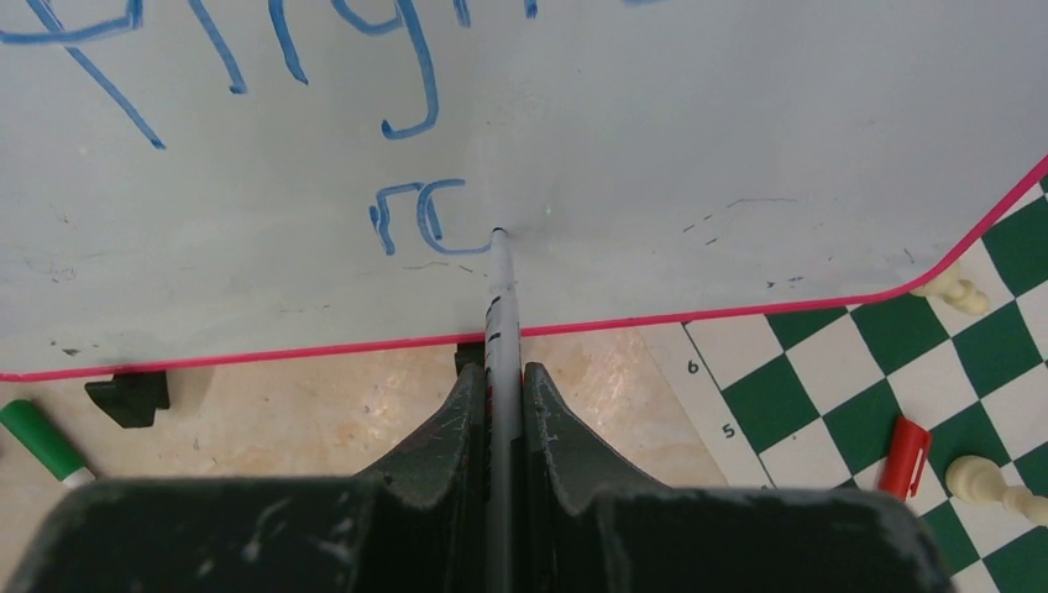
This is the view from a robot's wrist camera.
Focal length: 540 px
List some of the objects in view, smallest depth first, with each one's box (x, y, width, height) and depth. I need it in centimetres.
whiteboard: [0, 0, 1048, 379]; 15.3 cm
black plastic clip: [84, 372, 87, 57]; 22.3 cm
green marker: [0, 399, 95, 89]; 24.0 cm
cream chess piece: [911, 262, 79, 53]; 24.8 cm
red marker: [879, 416, 52, 84]; 25.4 cm
cream chess piece: [945, 456, 103, 70]; 25.4 cm
green white chessboard: [641, 179, 407, 414]; 26.0 cm

